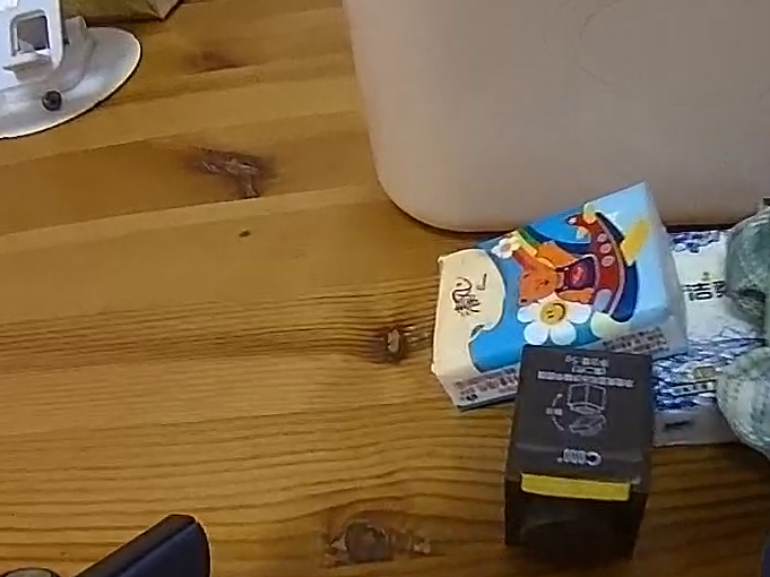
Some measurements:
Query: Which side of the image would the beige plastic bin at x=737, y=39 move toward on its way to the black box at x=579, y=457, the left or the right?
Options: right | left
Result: left
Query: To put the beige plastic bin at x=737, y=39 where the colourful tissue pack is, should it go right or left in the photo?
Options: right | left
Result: left
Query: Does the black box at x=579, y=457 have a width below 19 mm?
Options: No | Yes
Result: No
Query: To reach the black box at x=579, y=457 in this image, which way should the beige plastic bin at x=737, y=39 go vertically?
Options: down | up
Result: down
